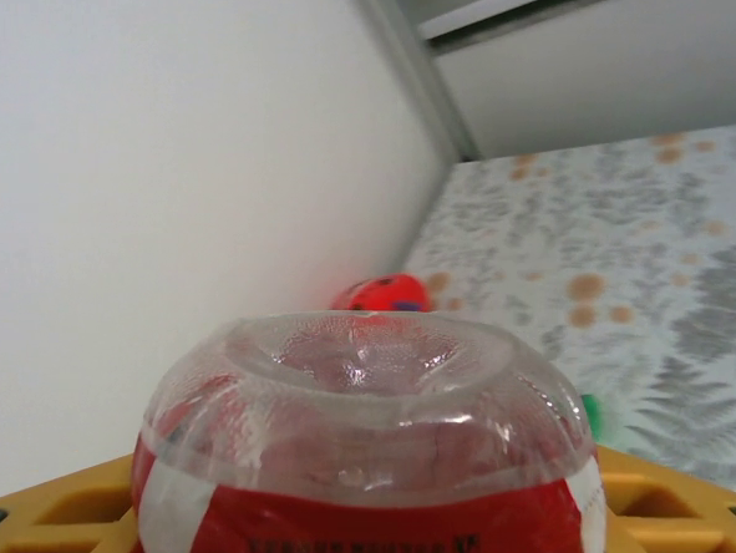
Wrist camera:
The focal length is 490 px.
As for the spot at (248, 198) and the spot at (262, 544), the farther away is the spot at (248, 198).
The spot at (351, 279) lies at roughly 75cm from the camera.
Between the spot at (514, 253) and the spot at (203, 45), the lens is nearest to the spot at (203, 45).
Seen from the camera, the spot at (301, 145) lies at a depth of 67cm.
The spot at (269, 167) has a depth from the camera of 63cm.
